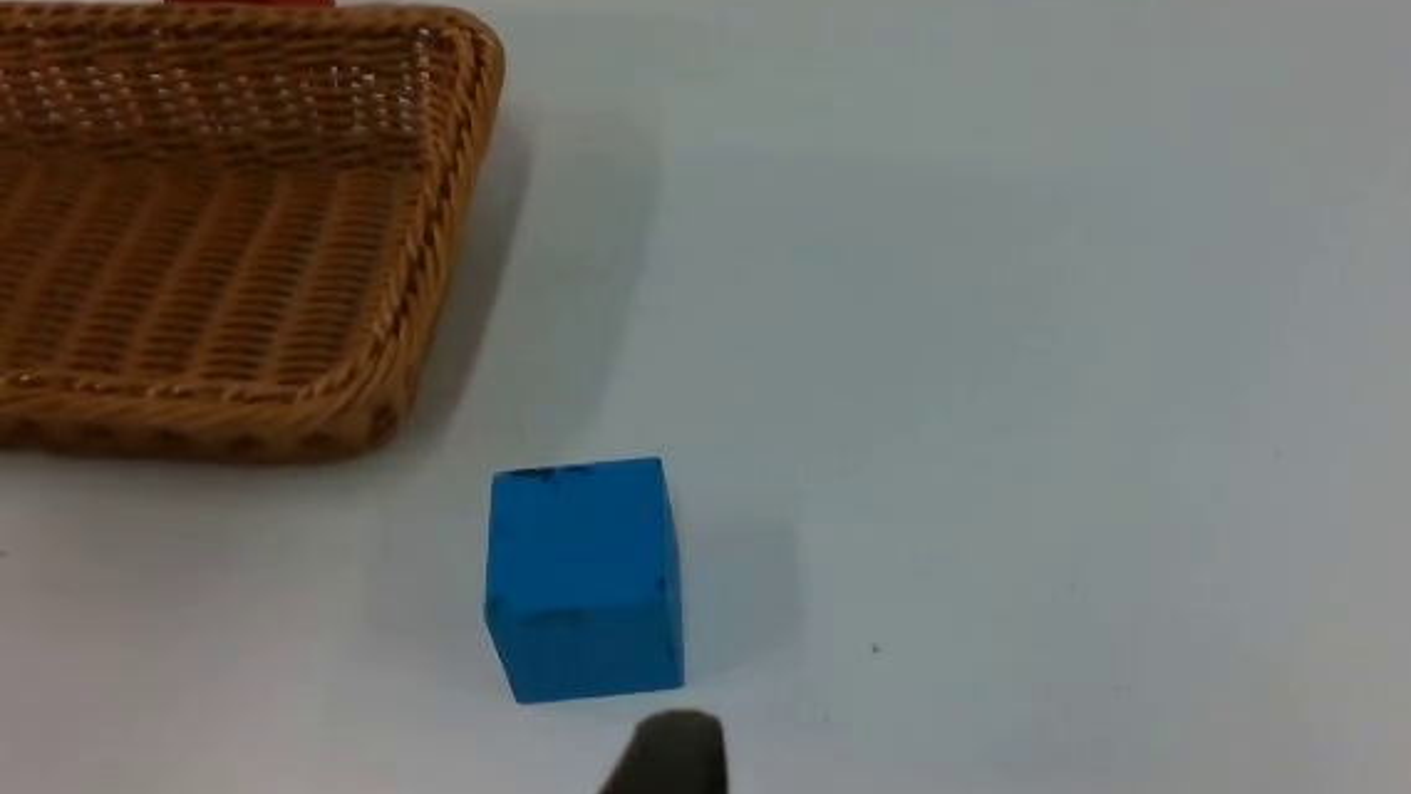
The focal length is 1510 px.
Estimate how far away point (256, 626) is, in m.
0.460
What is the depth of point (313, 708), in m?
0.439
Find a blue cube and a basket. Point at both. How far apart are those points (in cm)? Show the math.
Blue cube: pixel (581, 574), depth ≈ 40.4 cm
Basket: pixel (239, 179), depth ≈ 58.1 cm
Gap in the image plane ≈ 20.3 cm
Depth gap = 58.1 - 40.4 = 17.7 cm
Distance = sqrt(gap in the image plane^2 + depth gap^2) = sqrt(20.3^2 + 17.7^2) = 26.9 cm
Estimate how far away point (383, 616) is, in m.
0.459
